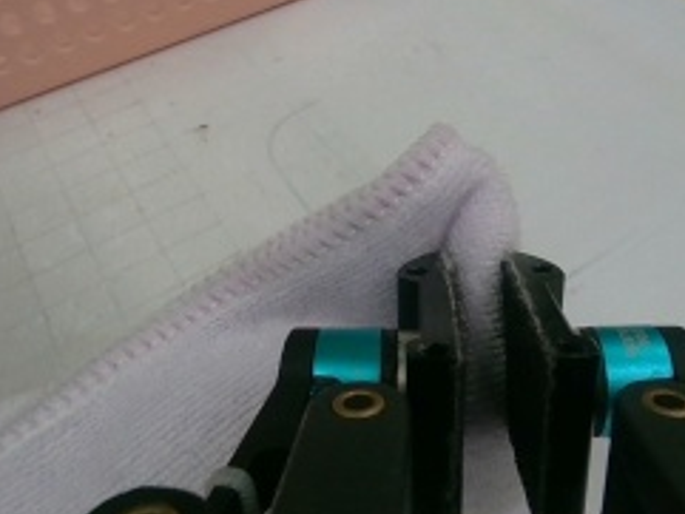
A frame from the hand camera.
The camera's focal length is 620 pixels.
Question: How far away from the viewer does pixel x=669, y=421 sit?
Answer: It's roughly 2.4 in from the lens.

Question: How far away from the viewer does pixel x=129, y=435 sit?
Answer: It's roughly 4.3 in from the lens.

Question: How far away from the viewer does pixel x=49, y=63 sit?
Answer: It's roughly 12.3 in from the lens.

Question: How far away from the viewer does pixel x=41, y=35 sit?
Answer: It's roughly 11.9 in from the lens.

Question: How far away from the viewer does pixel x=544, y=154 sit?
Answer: It's roughly 9.8 in from the lens.

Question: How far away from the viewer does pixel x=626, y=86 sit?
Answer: It's roughly 10.6 in from the lens.

